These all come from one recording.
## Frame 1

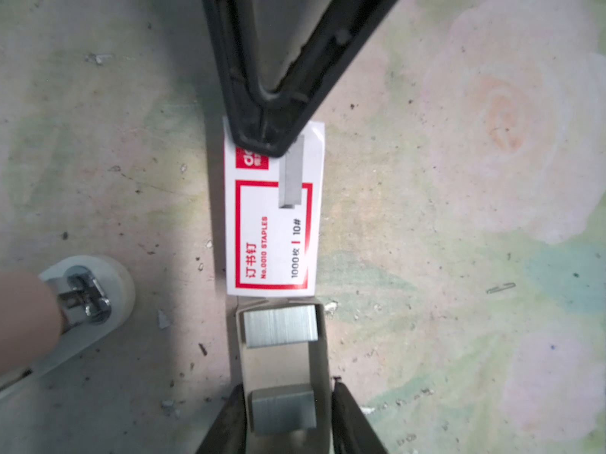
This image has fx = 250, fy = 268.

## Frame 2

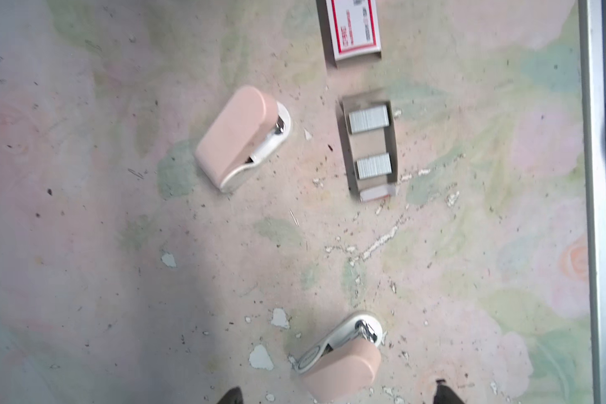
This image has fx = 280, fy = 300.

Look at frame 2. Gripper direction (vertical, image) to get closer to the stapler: up.
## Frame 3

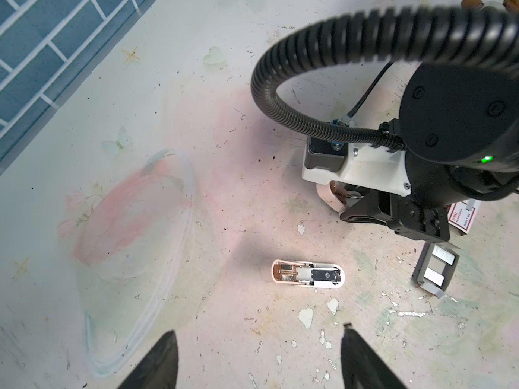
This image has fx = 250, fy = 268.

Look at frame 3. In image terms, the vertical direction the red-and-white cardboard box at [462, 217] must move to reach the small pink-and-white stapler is down.
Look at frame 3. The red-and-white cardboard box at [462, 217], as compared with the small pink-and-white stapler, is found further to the right in the image.
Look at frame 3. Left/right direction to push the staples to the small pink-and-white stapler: left.
